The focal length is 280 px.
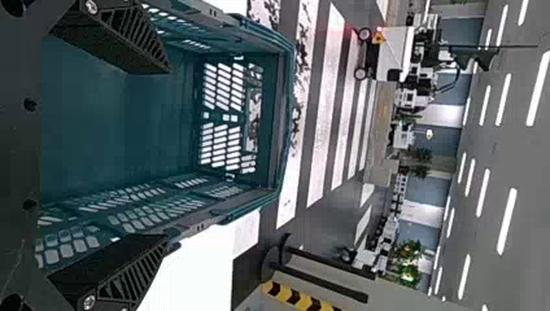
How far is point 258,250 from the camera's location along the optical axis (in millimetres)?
2368

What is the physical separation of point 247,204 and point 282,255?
265.9 centimetres

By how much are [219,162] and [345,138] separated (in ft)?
13.267

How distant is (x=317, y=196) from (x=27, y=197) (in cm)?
348.3

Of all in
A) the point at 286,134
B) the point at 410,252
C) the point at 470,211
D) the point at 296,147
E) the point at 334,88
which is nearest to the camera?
the point at 286,134

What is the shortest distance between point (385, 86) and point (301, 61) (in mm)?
4751

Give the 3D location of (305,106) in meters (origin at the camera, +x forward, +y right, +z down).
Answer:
(2.730, 0.293, -0.459)

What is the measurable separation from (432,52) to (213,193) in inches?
381.84

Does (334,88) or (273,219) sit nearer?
(273,219)

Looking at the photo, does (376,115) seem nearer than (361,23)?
No

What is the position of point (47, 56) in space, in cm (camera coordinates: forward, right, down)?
(25.2, -20.6, -8.9)

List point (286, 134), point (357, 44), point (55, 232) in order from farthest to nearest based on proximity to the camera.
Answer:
point (357, 44) → point (286, 134) → point (55, 232)

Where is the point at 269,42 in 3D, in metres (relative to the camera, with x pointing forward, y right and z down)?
(0.301, -0.006, -0.120)

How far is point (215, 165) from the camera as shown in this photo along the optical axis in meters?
0.422

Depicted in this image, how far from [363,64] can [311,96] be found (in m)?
2.037

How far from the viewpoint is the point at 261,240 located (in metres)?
2.384

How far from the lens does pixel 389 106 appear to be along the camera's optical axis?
24.115 feet

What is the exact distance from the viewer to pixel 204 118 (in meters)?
0.417

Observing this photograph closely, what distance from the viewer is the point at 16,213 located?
0.120m

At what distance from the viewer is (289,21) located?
2.170 m

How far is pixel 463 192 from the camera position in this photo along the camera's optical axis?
9532 millimetres

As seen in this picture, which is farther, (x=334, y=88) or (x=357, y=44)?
(x=357, y=44)

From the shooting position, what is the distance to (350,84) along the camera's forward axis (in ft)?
13.308
